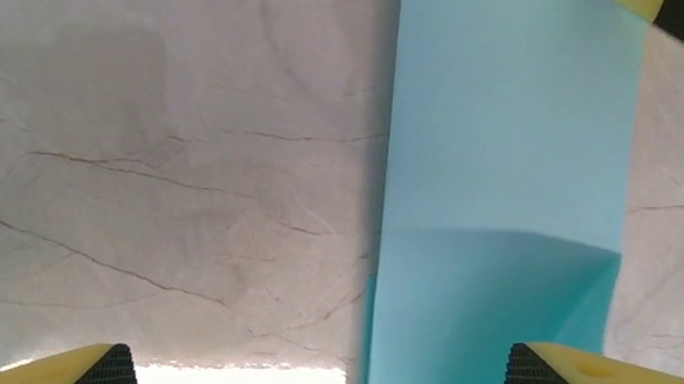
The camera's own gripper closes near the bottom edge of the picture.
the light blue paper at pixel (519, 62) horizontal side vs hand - right
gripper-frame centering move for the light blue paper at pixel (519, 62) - 58 millimetres right; 32 millimetres up
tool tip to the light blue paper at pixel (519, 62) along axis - 83 millimetres
